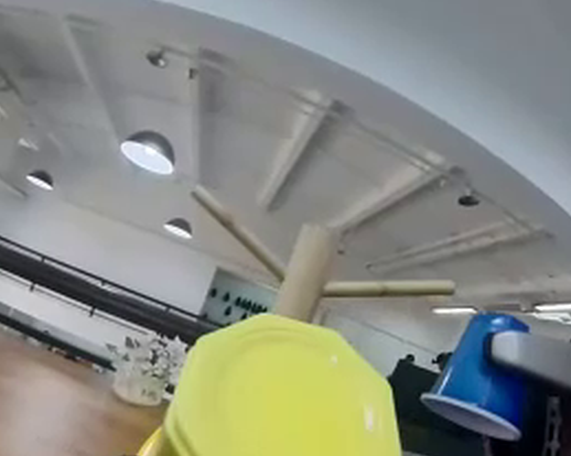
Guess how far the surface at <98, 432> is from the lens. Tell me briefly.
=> Roughly 0.45 meters.
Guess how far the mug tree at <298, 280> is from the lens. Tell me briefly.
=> Roughly 0.16 meters.
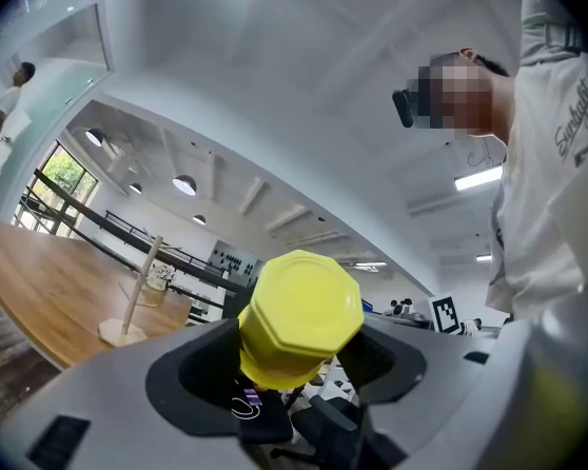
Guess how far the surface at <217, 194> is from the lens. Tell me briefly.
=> Roughly 5.70 meters.
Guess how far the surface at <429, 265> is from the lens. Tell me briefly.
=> Roughly 3.49 meters.
